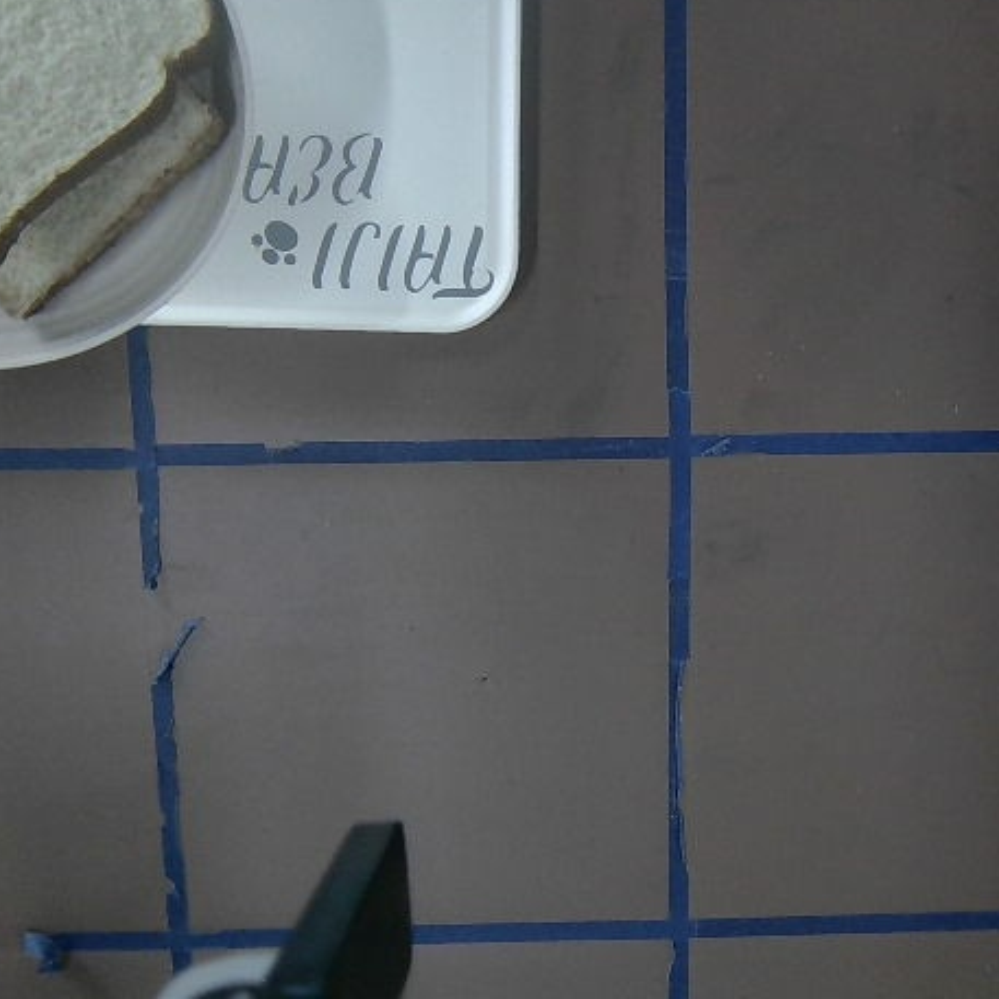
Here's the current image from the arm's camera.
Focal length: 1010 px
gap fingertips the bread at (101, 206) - 31.1 cm
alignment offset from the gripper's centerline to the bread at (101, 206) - left: 19.6 cm, up: 13.3 cm
